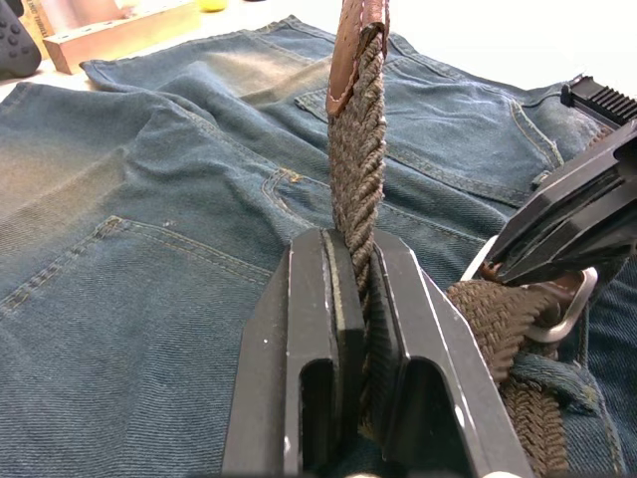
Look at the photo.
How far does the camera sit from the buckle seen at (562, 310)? Roughly 5.5 in.
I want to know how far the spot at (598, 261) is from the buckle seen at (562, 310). They're about 0.9 in apart.
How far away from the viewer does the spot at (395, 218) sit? 9.1 in.
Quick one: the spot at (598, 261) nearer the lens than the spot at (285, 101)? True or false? True.
